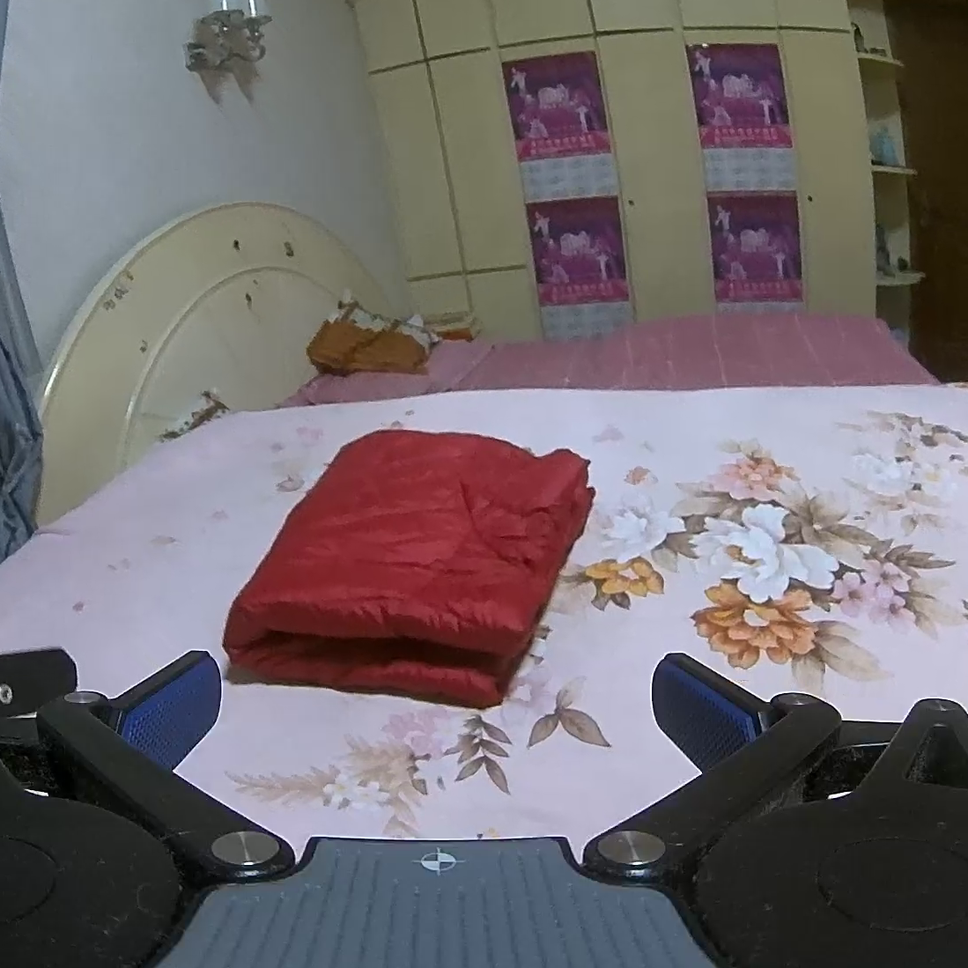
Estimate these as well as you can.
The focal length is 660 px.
Query: To slide the cream headboard at (216, 302) toward the centre of the photo, which side of it should I push, right or left?
Result: left
Query: After a pan to centre the cream headboard at (216, 302) that goes twice as far as needed, on which side of centre does the cream headboard at (216, 302) end up, left or right?
Result: right
